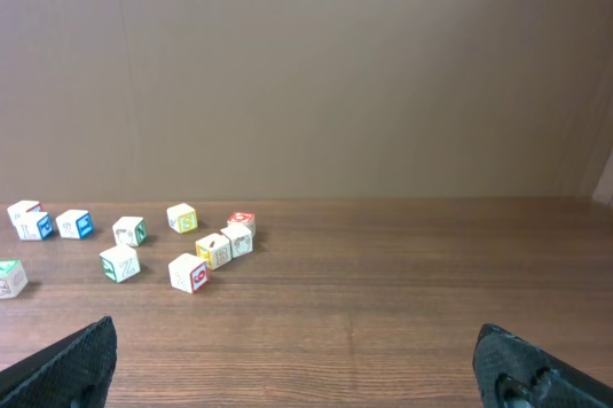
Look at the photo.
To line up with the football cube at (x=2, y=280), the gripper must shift left.
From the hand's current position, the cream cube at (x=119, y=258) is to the left.
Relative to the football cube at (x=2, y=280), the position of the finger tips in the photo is lower.
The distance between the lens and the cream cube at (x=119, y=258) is 42.6 cm.
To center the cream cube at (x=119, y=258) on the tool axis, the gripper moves 20.4 cm to the left and 16.1 cm down.
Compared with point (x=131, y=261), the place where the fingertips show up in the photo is lower.
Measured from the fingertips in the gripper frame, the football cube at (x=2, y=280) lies 31.5 cm to the left, 16.5 cm down and 25.1 cm forward.
